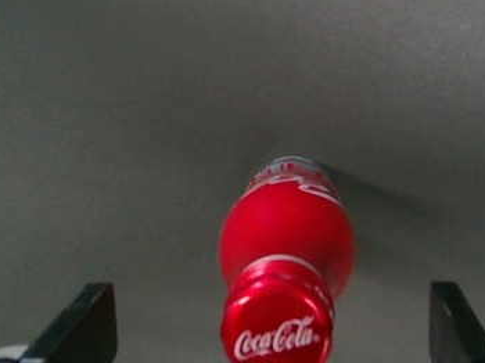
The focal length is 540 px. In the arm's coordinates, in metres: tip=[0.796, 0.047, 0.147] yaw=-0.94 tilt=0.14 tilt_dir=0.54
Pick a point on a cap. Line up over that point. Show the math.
Cap: pixel (276, 329)
Where the gripper would land: (266, 292)
Error right in the image ≈ 0.003 m
Error up in the image ≈ -0.005 m
Image right, in the arm's axes = (cos(yaw), sin(yaw)) = (cos(-0.94), sin(-0.94)) = (0.590, -0.808)
Image up, in the arm's axes = (-sin(yaw), cos(yaw)) = (0.808, 0.590)
Move = error right × image right + error up × image up = 0.003 × (0.590, -0.808) + (-0.005) × (0.808, 0.590) = (-0.002, -0.005) m
Goal = tip + move = (0.796, 0.047) + (-0.002, -0.005) = (0.794, 0.042) m
Distance to move = √((-0.002)² + (-0.005)²) = 0.005 m
Lined up to begin with (within 0.02 m)? 0.005 < 0.02, so yes
